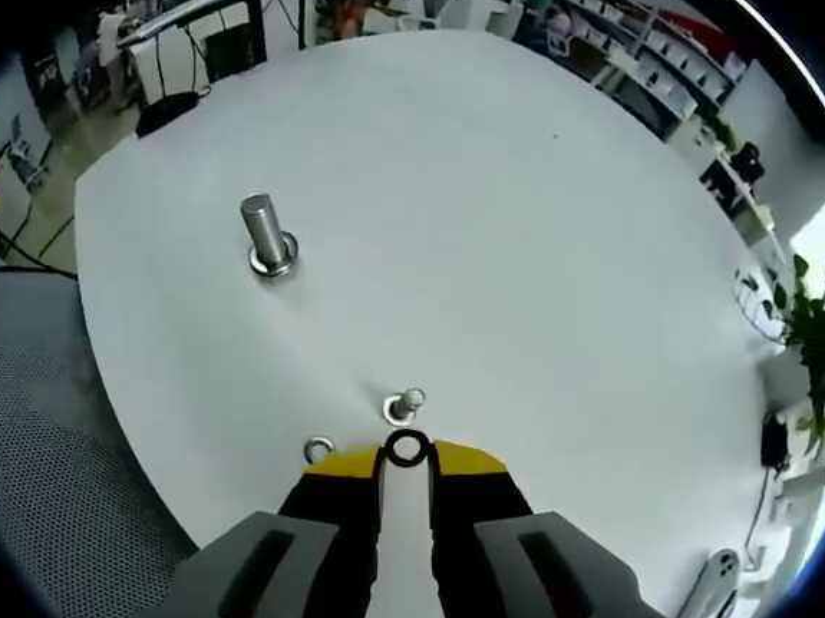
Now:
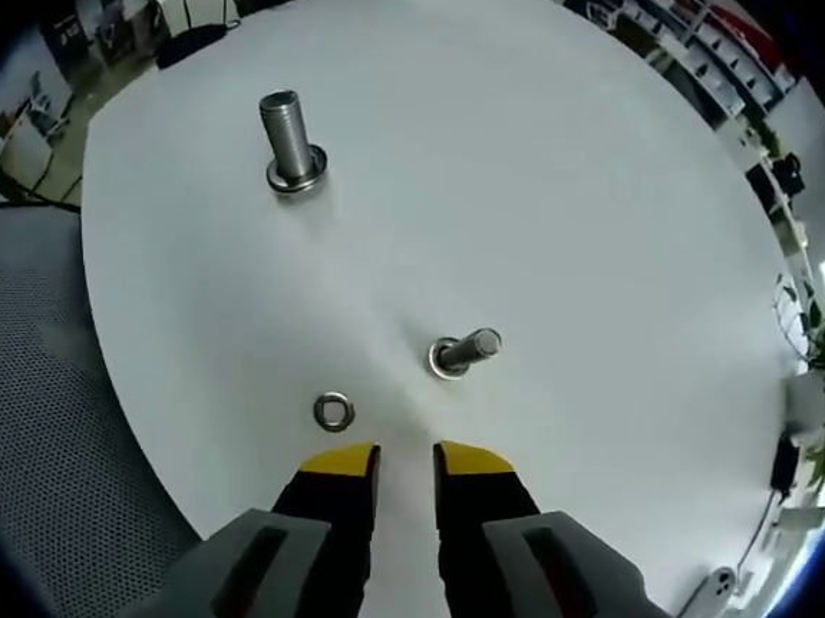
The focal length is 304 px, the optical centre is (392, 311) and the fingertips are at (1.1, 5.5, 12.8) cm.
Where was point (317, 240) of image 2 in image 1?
[294, 316]
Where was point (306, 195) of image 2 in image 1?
[283, 278]
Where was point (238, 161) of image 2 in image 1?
[221, 243]
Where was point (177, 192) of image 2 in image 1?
[168, 271]
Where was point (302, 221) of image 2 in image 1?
[280, 301]
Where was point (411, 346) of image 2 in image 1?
[370, 400]
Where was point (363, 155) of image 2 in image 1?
[331, 230]
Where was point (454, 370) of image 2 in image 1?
[402, 418]
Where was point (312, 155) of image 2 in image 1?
[284, 242]
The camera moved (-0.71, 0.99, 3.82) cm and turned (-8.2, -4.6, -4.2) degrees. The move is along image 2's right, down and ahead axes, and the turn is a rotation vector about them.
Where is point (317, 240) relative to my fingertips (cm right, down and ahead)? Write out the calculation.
Same point in image 1: (294, 316)
Lens distortion: too large to triangulate
Depth by eye ~ 16.0 cm
Right of the camera ~ -4.1 cm
Down from the camera ~ -3.9 cm
Offset = (right, down, depth) - fingertips = (-4.1, -3.9, 16.0) - (1.1, 5.5, 12.8) = (-5.2, -9.4, 3.2) cm
Between the fingers? no
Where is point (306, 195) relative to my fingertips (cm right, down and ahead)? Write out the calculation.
Same point in image 1: (283, 278)
Lens distortion: too large to triangulate
Depth by eye ~ 16.8 cm
Right of the camera ~ -5.2 cm
Down from the camera ~ -6.9 cm
Offset = (right, down, depth) - fingertips = (-5.2, -6.9, 16.8) - (1.1, 5.5, 12.8) = (-6.3, -12.4, 4.0) cm
Between the fingers? no
